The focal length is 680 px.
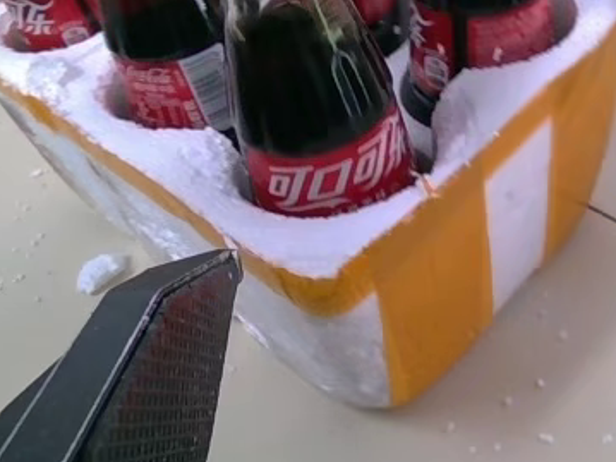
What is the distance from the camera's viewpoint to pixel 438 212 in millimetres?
188

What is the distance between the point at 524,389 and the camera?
249 mm

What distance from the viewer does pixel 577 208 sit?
27.4 cm

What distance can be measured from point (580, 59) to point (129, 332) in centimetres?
18.3

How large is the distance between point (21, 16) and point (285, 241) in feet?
0.595

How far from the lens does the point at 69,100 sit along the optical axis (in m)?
0.257

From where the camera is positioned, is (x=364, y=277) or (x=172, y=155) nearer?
(x=364, y=277)

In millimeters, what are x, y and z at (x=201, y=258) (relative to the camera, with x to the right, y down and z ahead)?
(-15, 4, 102)

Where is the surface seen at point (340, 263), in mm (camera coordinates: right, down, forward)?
(9, 8, 174)

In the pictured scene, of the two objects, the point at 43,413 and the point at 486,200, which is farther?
the point at 486,200

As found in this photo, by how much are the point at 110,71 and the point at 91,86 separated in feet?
0.039

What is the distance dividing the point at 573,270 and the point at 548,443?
0.078 meters

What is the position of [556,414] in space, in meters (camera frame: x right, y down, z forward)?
(0.091, 0.068, 0.240)

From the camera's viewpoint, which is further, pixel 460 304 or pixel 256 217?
pixel 460 304

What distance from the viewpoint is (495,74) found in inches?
8.25

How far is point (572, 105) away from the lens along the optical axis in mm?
219

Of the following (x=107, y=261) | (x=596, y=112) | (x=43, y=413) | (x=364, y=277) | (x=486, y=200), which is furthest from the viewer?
(x=107, y=261)

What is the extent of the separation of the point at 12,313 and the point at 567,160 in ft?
0.855

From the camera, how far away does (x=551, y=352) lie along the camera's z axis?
25.7cm

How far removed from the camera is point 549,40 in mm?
223

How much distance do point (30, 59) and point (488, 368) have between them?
220 mm

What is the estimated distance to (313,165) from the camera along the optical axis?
0.184 metres

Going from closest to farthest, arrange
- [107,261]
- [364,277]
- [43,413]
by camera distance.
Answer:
[43,413]
[364,277]
[107,261]
